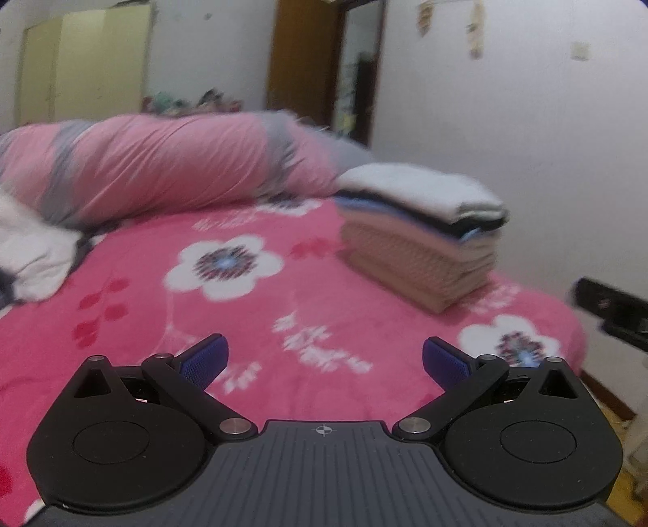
[request] Can you tell if pixel [373, 133] is closer to the camera than the pink floral fleece bed cover located at [251, 320]? Yes or no?
[reply] no
[request] i need the depth for pixel [255, 24]
Give it in meters. Round it.
[reply] 1.90
[request] Which of the two, pixel [109, 396] or pixel [461, 43], is further from the camera?
[reply] pixel [461, 43]
[request] How much more distant than pixel [389, 242] is pixel [511, 276], in meters? Round it.
[reply] 0.73
[request] Camera distance of pixel [250, 234], in meters? Round it.
[reply] 0.73
[request] I'd like to know the distance between pixel [389, 242] and the pink floral fleece bed cover located at [251, 320]. Give it in meters. Round it.
[reply] 0.28
[request] Length of the straight line joining pixel [255, 24] and pixel [109, 396], in meters? Round it.
[reply] 2.82
